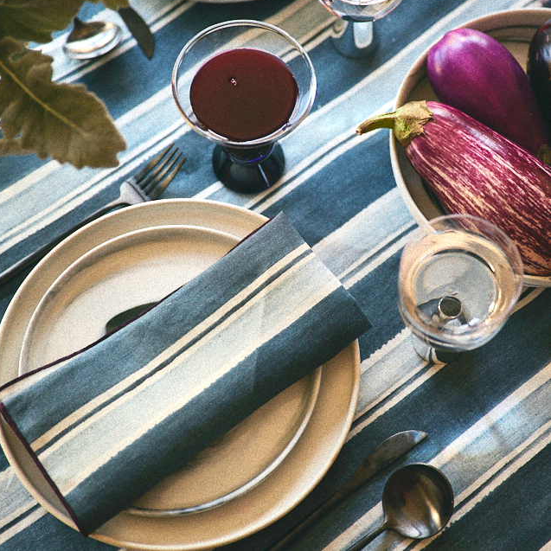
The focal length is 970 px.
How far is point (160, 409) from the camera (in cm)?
60.9
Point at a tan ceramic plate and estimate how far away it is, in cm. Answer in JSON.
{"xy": [237, 508], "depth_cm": 61.6}
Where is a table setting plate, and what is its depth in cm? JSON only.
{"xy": [144, 285], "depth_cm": 66.8}
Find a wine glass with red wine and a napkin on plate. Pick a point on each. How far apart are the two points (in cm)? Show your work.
Wine glass with red wine: pixel (245, 98), depth ≈ 65.9 cm
Napkin on plate: pixel (181, 372), depth ≈ 61.9 cm
Gap across the image ≈ 18.5 cm
Depth gap = 65.9 - 61.9 = 4.0 cm
Distance = √(gap across the image² + depth gap²) = √(18.5² + 4.0²) = 18.9 cm
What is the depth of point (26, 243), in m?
0.715
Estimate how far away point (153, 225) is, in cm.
67.8
